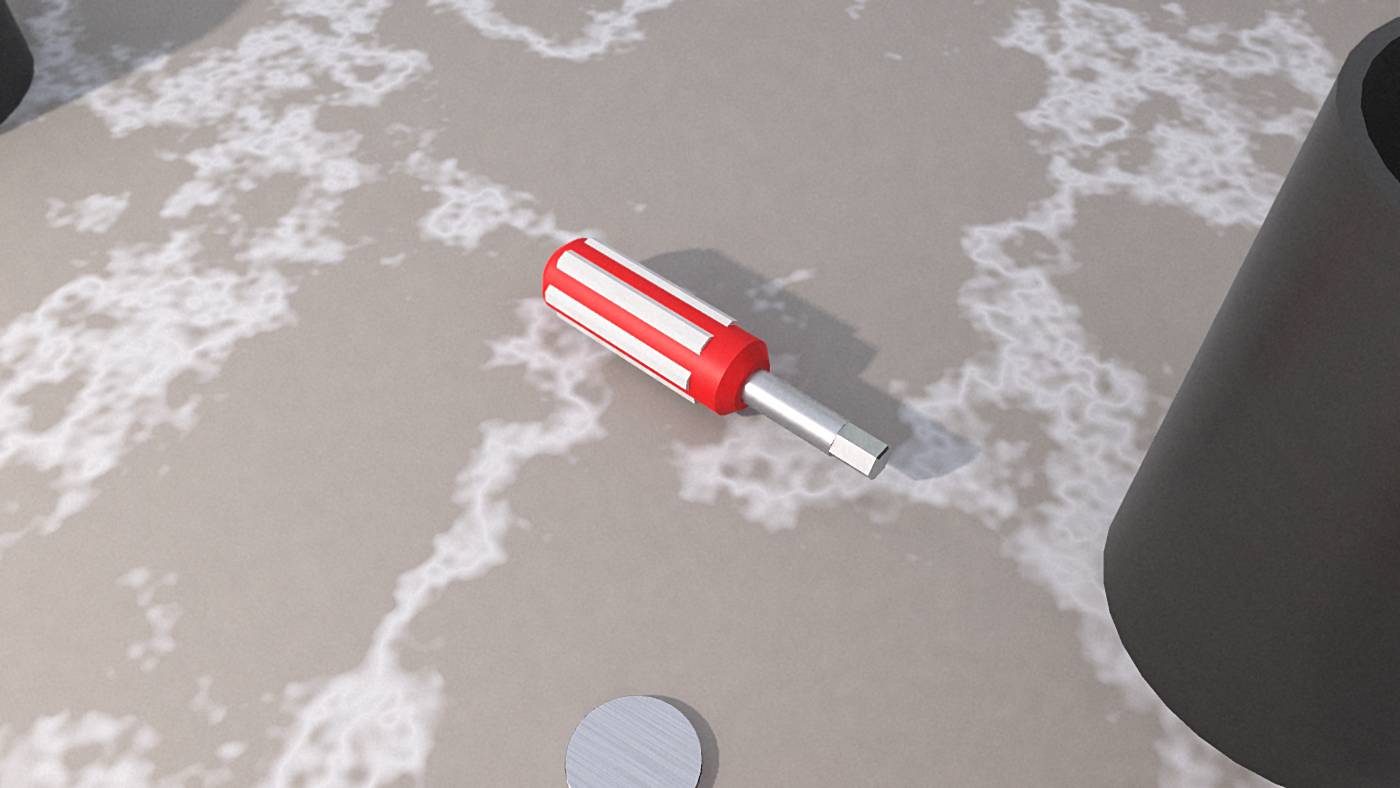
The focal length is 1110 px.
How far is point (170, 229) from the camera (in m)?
0.28
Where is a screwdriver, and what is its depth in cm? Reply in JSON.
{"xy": [691, 347], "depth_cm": 23.2}
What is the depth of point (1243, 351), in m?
0.16
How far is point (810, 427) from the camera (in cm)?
22.5
